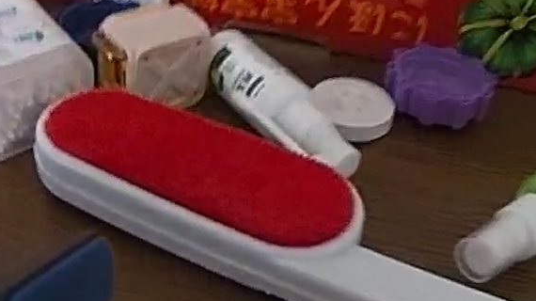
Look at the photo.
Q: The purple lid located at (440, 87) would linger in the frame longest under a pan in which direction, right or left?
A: right
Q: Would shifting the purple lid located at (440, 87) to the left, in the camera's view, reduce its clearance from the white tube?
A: yes
